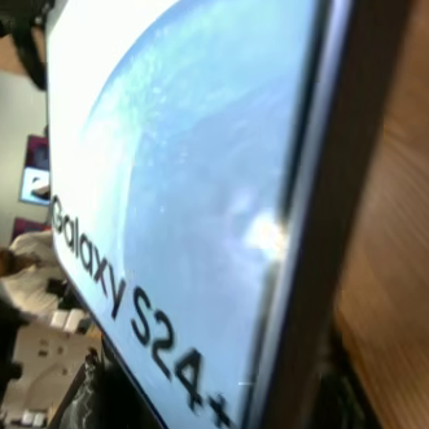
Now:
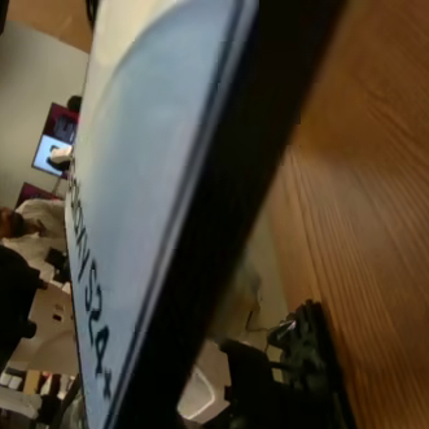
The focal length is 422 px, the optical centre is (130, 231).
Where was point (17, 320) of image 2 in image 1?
[2, 363]
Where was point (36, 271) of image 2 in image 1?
[16, 310]
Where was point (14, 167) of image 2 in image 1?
[3, 204]
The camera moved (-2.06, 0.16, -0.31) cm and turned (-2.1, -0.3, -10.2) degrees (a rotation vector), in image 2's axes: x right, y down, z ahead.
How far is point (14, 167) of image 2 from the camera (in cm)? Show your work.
Match in image 1: (3, 204)
Lens distortion: small
Corrected for the turn = (3, 204) rotated by (2.1, 0.3, 10.2) degrees = (13, 167)
Shift in x = 13 − 14 = -1 px, too small to triangulate
Estimated depth ≈ 365.5 cm
